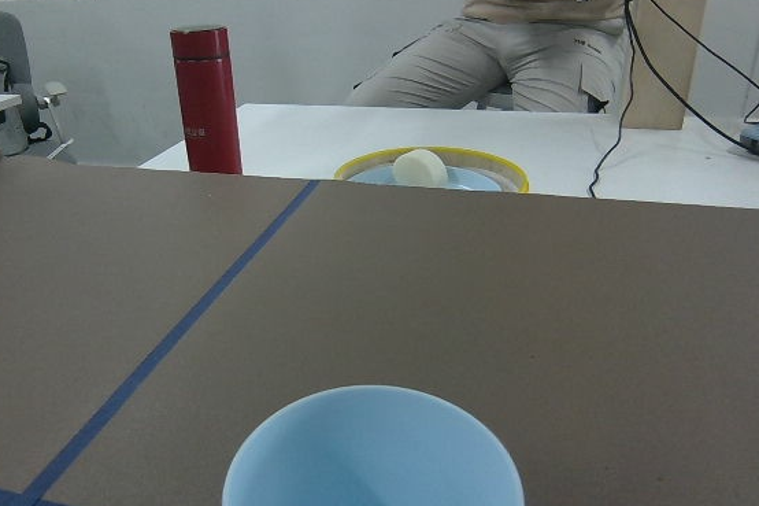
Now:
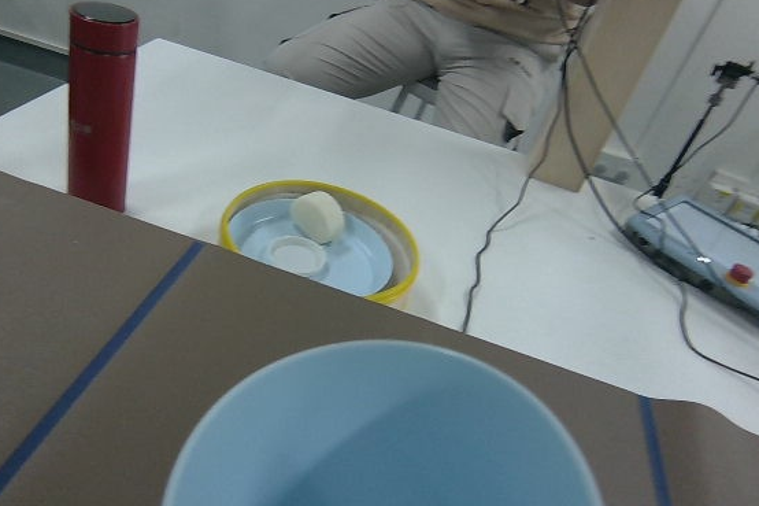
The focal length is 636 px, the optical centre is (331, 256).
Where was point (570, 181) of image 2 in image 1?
[669, 117]
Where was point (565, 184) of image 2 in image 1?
[664, 124]
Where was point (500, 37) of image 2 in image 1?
[561, 25]
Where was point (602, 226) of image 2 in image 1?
[717, 148]
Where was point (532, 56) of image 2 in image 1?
[596, 34]
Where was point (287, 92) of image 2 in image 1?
[368, 114]
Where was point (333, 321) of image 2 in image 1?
[453, 207]
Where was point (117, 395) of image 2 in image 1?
[267, 273]
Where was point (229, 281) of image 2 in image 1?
[348, 198]
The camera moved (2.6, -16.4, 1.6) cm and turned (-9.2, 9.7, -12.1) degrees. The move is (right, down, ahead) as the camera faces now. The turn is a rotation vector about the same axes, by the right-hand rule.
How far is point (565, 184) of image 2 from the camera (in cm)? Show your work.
Same point in image 1: (664, 124)
Lens distortion: small
Corrected for the turn = (664, 124) rotated by (9.2, -9.7, 12.1) degrees = (576, 88)
Shift in y = 88 - 184 = -96 px
Pixels from centre = 88 - 256 = -168 px
Depth = (focal length * move down - pixels from centre * move ahead) / shift = (636 * (-16.4) - (-168) * 1.6) / (-96) = (-10430.4 - (-268.8)) / (-96) = -10161.6 / (-96) = 105.9 cm
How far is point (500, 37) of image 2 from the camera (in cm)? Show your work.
Same point in image 1: (561, 25)
Lens distortion: small
Corrected for the turn = (561, 25) rotated by (9.2, -9.7, 12.1) degrees = (511, -37)
Shift in y = -37 - 37 = -74 px
Pixels from centre = -37 - 256 = -293 px
Depth = (focal length * move down - pixels from centre * move ahead) / shift = (636 * (-16.4) - (-293) * 1.6) / (-74) = (-10430.4 - (-468.8)) / (-74) = -9961.6 / (-74) = 134.6 cm
